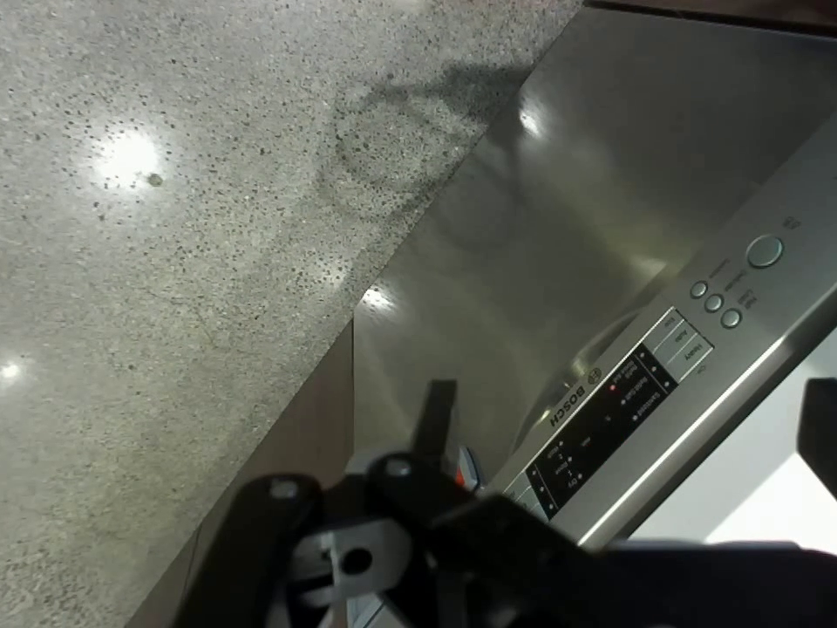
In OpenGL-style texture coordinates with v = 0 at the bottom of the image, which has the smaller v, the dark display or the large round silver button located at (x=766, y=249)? the dark display
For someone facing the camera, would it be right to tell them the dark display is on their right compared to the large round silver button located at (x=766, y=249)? yes
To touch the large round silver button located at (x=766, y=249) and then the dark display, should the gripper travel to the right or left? left
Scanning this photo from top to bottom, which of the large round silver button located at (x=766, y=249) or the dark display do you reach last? the dark display
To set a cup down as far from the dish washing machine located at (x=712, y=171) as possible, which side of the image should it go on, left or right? left
